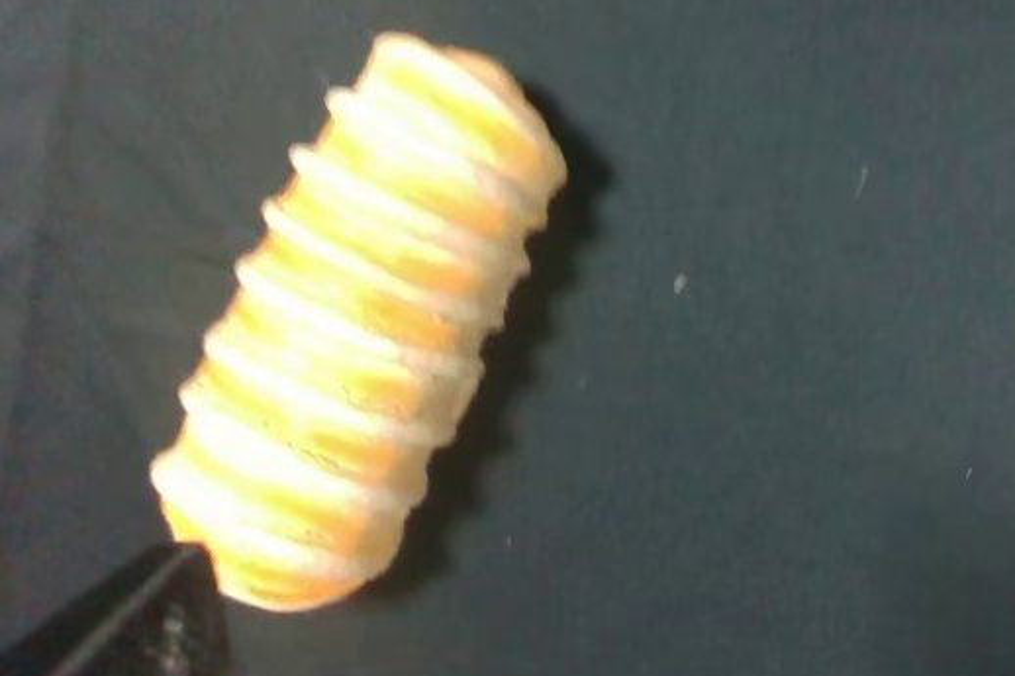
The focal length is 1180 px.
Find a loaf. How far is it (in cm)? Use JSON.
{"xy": [363, 322], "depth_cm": 27.9}
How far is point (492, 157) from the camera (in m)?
0.285
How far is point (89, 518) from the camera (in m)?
0.302
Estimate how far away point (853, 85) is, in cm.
29.3
